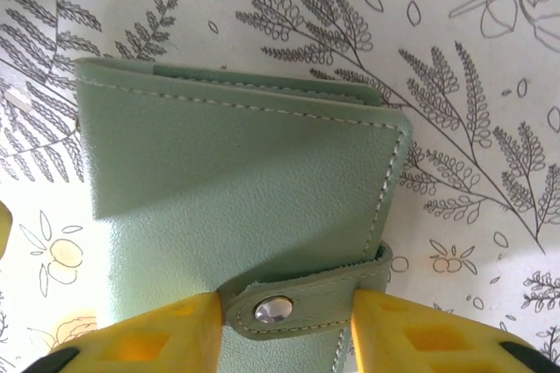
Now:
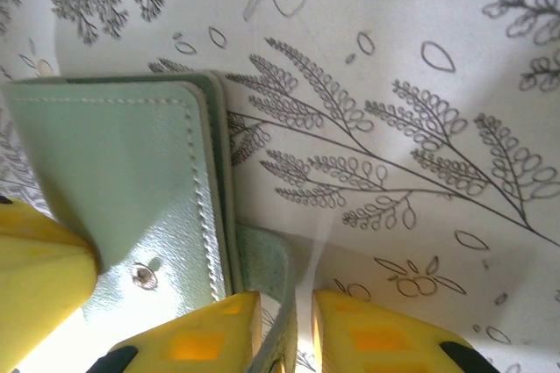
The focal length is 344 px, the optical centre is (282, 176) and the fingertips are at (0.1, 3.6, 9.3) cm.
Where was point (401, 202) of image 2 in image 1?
[475, 203]
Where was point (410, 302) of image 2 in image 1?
[436, 276]
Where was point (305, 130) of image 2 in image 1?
[440, 127]
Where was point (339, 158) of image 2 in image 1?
[452, 158]
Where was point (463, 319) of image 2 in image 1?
[464, 291]
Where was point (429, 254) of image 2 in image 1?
[470, 243]
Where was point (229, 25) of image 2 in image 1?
[431, 11]
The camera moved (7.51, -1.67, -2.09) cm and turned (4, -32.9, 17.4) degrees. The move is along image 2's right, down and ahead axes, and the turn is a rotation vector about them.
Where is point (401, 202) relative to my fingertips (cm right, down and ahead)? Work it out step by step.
Match in image 1: (475, 203)
Lens distortion: small
With the camera's turn undone = (475, 203) rotated by (-4, 32.9, -17.4) degrees = (935, 103)
Disparity in x = 935 - 401 = 534 px
Pixels from centre = 935 - 282 = 653 px
Depth = (focal length * move right - pixels from centre * move ahead) / disparity = (344 * 7.51 - 653 * (-2.09)) / 534 = (2583.44 - (-1364.77)) / 534 = 3948.21 / 534 = 7.4 cm
Right of the camera = (x - centre x) * depth / focal length = (401 - 282) * 7.4 / 344 = 2.6 cm
Down from the camera = (y - centre y) * depth / focal length = (202 - 176) * 7.4 / 344 = 0.6 cm
Offset = (right, down, depth) - fingertips = (2.6, 0.6, 7.4) - (0.1, 3.6, 9.3) = (2.5, -3.0, -1.9) cm
Between the fingers? no
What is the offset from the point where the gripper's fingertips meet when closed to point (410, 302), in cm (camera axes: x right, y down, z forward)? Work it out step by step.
Match in image 1: (436, 276)
Lens distortion: small
With the camera's turn undone = (436, 276) rotated by (-4, 32.9, -17.4) degrees = (882, 251)
Disparity in x = 882 - 410 = 472 px
Pixels from centre = 882 - 282 = 600 px
Depth = (focal length * move right - pixels from centre * move ahead) / disparity = (344 * 7.51 - 600 * (-2.09)) / 472 = (2583.44 - (-1254)) / 472 = 3837.44 / 472 = 8.1 cm
Right of the camera = (x - centre x) * depth / focal length = (410 - 282) * 8.1 / 344 = 3.0 cm
Down from the camera = (y - centre y) * depth / focal length = (302 - 176) * 8.1 / 344 = 3.0 cm
Offset = (right, down, depth) - fingertips = (3.0, 3.0, 8.1) - (0.1, 3.6, 9.3) = (2.9, -0.6, -1.2) cm
Between the fingers? maybe
